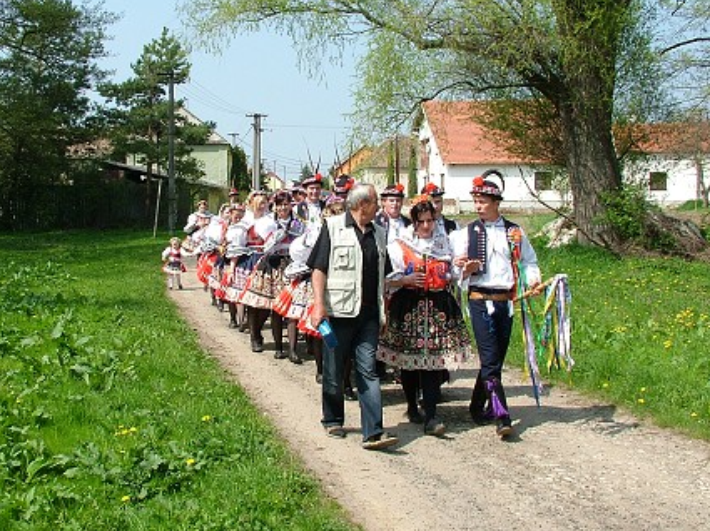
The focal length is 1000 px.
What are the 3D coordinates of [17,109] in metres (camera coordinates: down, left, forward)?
(-5.00, 10.81, 31.29)

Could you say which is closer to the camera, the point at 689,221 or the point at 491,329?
the point at 491,329

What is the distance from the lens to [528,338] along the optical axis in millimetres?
8522

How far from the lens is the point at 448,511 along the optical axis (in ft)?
19.9

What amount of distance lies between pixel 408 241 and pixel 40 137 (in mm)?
29904

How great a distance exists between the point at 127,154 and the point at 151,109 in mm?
4340

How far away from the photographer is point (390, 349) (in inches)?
328

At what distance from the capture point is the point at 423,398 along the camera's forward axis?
8094 mm

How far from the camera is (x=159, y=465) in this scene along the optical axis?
633cm

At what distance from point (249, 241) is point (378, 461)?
19.5 ft

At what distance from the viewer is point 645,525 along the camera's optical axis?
5.90 meters

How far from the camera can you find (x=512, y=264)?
8049 millimetres

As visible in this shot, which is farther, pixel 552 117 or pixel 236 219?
pixel 552 117

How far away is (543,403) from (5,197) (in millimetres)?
37497

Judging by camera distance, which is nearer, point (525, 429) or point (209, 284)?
point (525, 429)

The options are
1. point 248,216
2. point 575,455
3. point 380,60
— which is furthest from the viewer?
point 380,60

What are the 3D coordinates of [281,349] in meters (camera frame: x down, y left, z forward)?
(1.00, 0.88, 11.90)

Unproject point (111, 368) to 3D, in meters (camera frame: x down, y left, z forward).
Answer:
(0.97, 2.30, 9.36)

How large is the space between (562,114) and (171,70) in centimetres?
3240

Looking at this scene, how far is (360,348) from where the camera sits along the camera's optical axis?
7.69 metres

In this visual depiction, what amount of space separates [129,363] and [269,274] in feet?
8.68

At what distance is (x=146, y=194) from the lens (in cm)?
5292

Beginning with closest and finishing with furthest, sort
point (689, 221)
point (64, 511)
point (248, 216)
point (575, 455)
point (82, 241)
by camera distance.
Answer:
1. point (64, 511)
2. point (575, 455)
3. point (248, 216)
4. point (689, 221)
5. point (82, 241)
